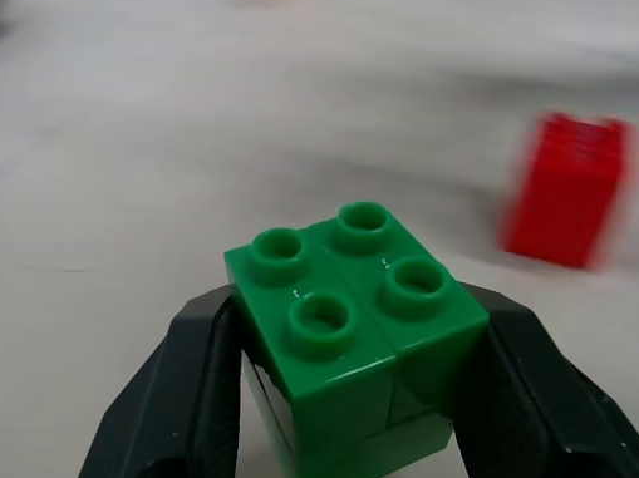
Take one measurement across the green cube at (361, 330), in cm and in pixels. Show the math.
True size ~ 4.7 cm
Edges: (319, 223), (413, 462)
Apparent size = sqrt((413 - 319)**2 + (462 - 223)**2) = 257 px
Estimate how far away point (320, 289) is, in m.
0.081
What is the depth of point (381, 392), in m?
0.074
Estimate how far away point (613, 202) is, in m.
0.149
